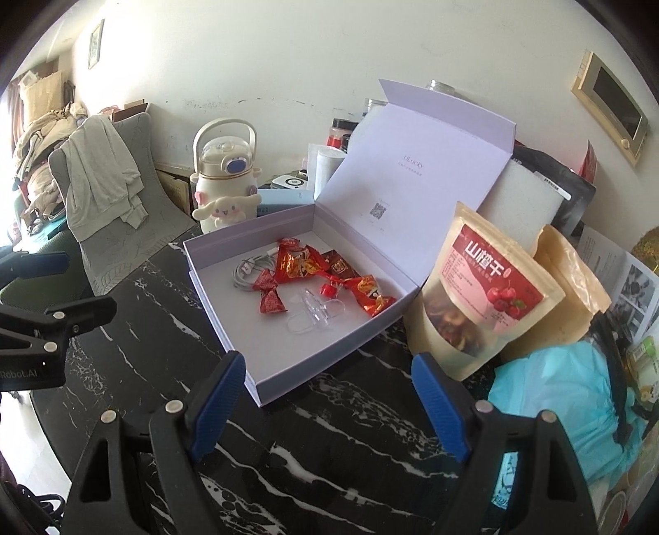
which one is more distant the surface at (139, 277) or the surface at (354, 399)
The surface at (139, 277)
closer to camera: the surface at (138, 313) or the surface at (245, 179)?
The surface at (138, 313)
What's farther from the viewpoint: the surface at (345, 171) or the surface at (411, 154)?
The surface at (345, 171)
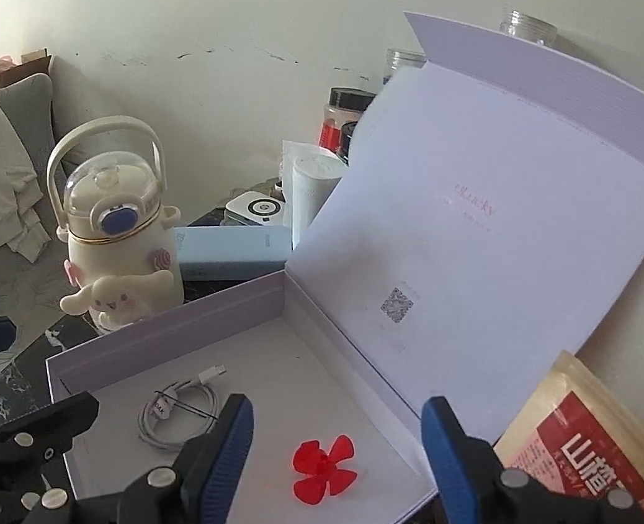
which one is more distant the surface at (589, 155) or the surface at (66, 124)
The surface at (66, 124)
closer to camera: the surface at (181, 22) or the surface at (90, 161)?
The surface at (90, 161)
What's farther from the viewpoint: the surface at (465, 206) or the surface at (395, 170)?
The surface at (395, 170)
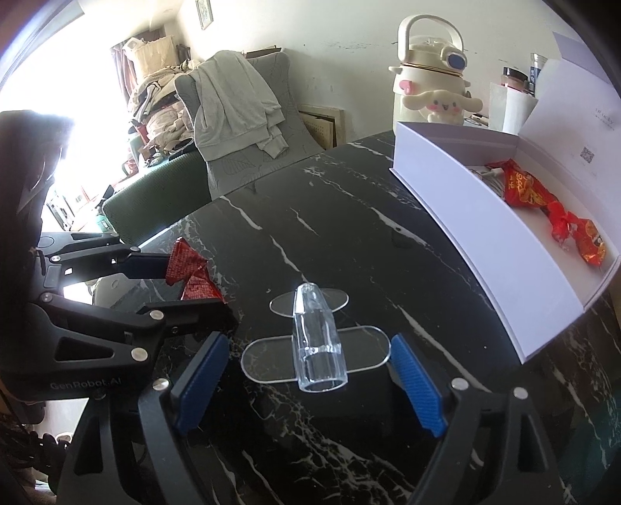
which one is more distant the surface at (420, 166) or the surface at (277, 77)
The surface at (277, 77)
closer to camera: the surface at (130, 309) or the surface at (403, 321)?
The surface at (403, 321)
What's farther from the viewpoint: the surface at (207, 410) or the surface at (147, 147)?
The surface at (147, 147)
